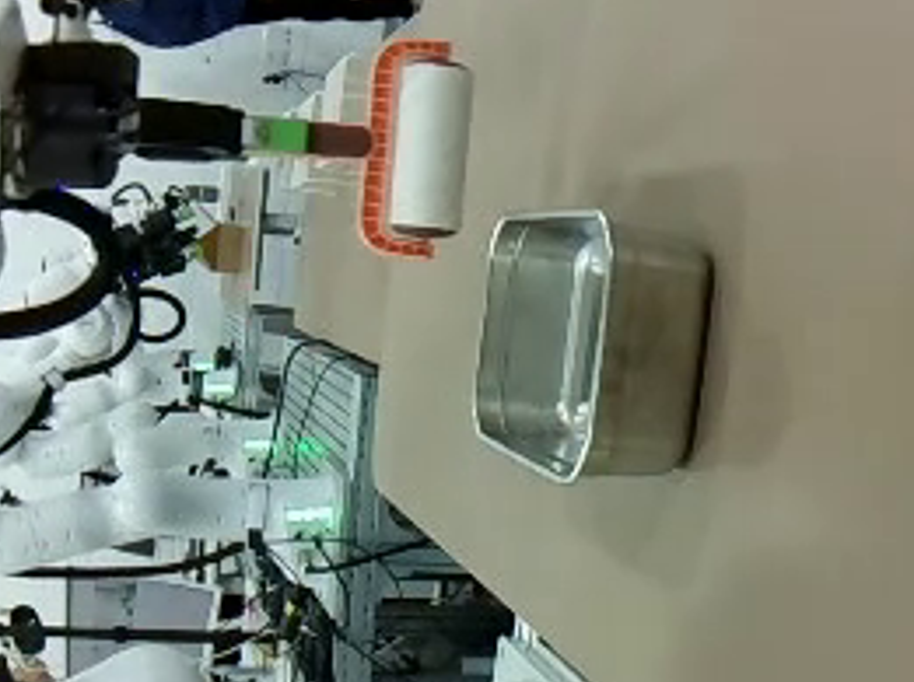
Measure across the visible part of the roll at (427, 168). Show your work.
Physical span ≈ 10.9 cm
Opposite edges: (421, 237), (438, 59)
Apparent span = √((438 - 421)² + (237 - 59)²) = 179 px
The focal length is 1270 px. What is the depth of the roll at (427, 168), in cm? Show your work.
Depth = focal length × physical span / apparent span = 1270 × 10.9 / 179 = 77.3 cm
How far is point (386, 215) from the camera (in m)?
0.76
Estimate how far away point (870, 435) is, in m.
0.46
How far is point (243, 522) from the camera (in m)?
2.22
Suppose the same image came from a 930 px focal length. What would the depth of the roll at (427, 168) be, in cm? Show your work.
Depth = focal length × physical span / apparent span = 930 × 10.9 / 179 = 56.6 cm
